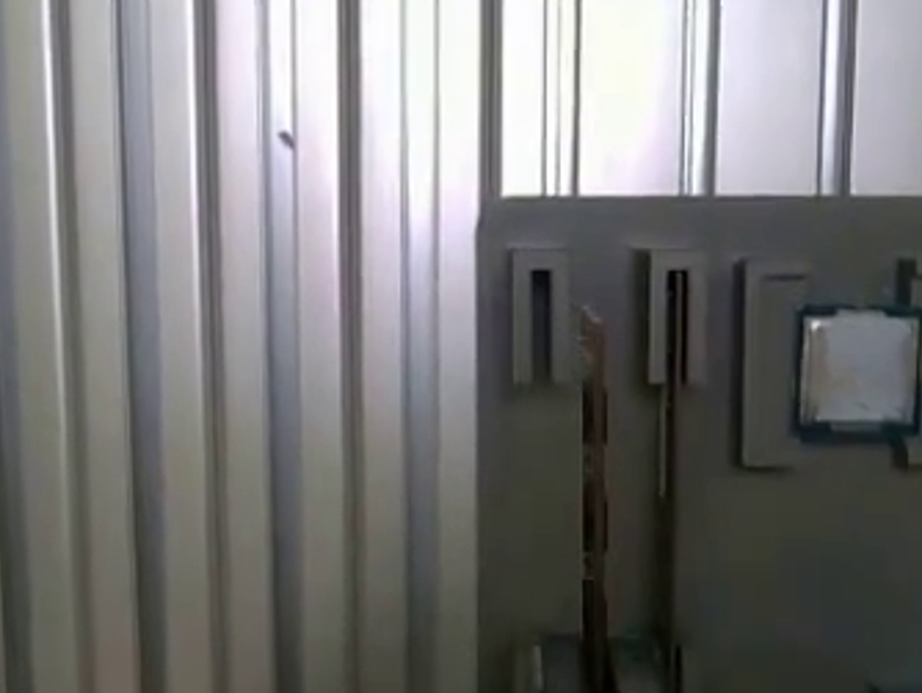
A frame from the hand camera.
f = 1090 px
If the image were rotated by four quarter turns, would the square processor chip @ x=857, y=371 sit on the right or left? Answer: Right
In an unaltered print of this photo, which half, right or left, should you tell a friend to check for the square processor chip @ x=857, y=371? Answer: Right
Which vertical line of a 3x3 composition grid lies farther from the grey holder @ x=788, y=608: left or right? Answer: Left
